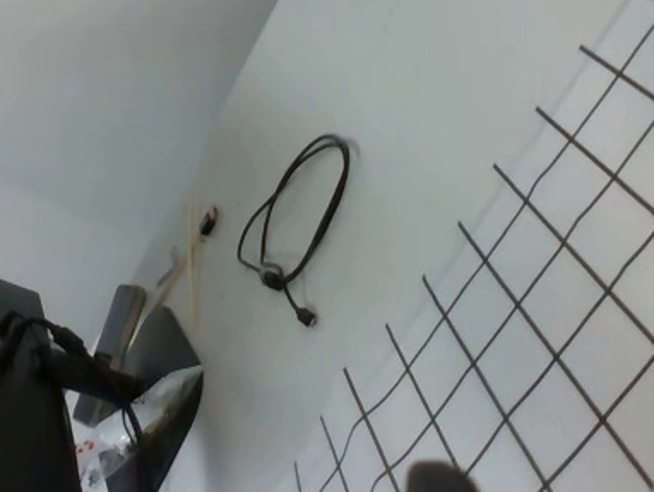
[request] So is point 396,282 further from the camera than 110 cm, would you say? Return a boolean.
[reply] false
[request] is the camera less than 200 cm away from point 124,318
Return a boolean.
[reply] true
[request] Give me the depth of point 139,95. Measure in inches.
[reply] 56.4 in from the camera.
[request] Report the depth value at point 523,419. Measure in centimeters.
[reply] That's 51.8 cm.
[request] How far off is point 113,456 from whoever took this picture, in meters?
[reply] Roughly 0.989 m.
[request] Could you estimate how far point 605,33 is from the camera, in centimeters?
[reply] That's 58.9 cm.
